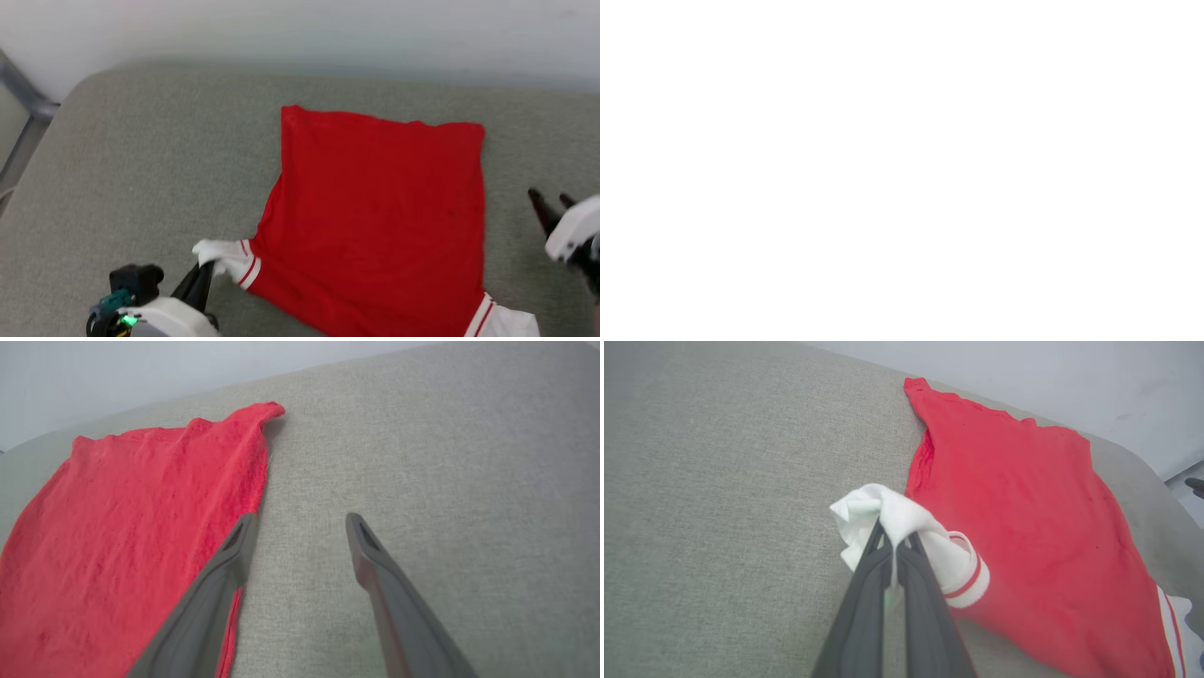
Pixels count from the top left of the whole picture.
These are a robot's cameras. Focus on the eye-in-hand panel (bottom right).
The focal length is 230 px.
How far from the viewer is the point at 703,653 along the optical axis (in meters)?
0.14

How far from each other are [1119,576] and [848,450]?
0.34m

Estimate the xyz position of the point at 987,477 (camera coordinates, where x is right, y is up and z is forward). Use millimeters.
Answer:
(104, 31, 275)

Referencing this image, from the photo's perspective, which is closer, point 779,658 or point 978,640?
point 779,658

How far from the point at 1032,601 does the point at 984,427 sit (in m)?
0.23

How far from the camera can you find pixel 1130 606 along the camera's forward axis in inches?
8.97

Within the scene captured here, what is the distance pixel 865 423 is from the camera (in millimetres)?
280

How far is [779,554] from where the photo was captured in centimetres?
17.6

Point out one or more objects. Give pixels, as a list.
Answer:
- sleeve cloth (904, 518)

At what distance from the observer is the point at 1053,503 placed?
0.944 ft

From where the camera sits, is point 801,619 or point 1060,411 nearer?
point 801,619

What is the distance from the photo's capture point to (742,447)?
0.700 feet

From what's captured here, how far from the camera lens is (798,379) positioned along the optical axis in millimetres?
300

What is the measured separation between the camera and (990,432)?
1.077 ft

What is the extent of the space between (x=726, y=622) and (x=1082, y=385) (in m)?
0.85

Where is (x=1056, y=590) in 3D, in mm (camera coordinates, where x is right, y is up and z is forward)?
(153, -87, 221)

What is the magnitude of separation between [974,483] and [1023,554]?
90 mm

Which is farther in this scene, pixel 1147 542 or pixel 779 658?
pixel 1147 542
